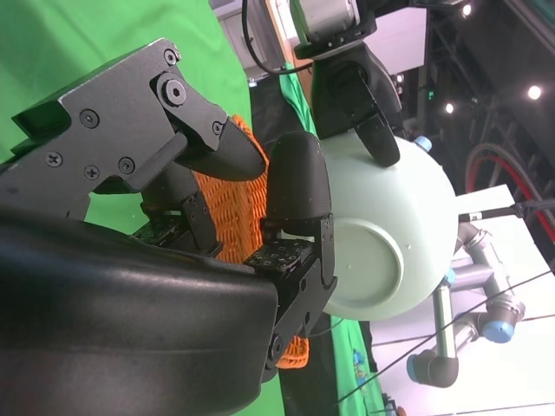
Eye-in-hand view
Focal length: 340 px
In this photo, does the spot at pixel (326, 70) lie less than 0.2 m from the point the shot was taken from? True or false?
false

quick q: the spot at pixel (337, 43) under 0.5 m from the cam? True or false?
true

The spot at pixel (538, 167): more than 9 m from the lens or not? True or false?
false

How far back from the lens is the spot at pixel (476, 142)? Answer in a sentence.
Measured from the camera, the spot at pixel (476, 142) is 5.781 m away.

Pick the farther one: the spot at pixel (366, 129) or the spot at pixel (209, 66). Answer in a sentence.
In terms of distance to the camera, between the spot at pixel (366, 129) and the spot at pixel (209, 66) the larger belongs to the spot at pixel (209, 66).

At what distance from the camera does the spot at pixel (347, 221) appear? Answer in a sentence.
The spot at pixel (347, 221) has a depth from the camera of 0.283 m.

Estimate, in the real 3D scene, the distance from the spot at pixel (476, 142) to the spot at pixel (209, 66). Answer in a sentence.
In the real scene, the spot at pixel (476, 142) and the spot at pixel (209, 66) are separated by 6.286 m, point to point.

